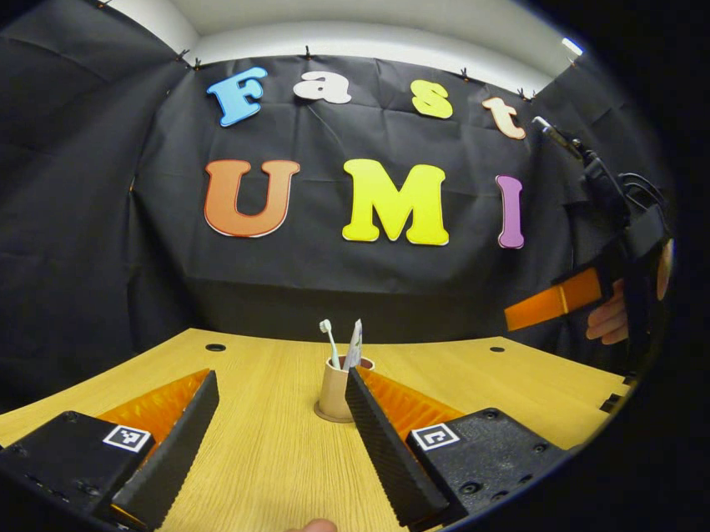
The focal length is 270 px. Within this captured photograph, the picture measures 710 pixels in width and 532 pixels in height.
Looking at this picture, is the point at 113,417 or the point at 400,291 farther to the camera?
the point at 400,291

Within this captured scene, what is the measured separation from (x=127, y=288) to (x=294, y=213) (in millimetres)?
573

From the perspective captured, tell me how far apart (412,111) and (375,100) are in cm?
14.4

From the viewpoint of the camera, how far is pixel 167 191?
62.3 cm

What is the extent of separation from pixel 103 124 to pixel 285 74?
26.93 inches

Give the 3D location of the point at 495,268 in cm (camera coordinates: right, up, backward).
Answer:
(49.7, -1.2, -84.5)

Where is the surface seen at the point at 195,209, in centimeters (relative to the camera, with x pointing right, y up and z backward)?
(-45.4, 19.1, -65.9)

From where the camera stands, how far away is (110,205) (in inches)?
19.36

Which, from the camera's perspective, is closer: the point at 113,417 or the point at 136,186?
the point at 113,417

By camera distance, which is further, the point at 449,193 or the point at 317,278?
the point at 449,193

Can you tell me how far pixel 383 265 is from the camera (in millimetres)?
775

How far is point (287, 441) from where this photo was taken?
267 millimetres

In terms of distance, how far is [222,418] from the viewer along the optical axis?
28.3 cm

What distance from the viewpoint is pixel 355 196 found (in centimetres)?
76.8

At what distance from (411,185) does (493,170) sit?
37.7cm

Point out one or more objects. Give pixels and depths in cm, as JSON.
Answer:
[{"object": "coaster", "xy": [331, 414], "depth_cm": 34.4}]

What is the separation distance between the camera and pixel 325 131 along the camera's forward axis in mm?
762

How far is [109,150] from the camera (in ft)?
1.462
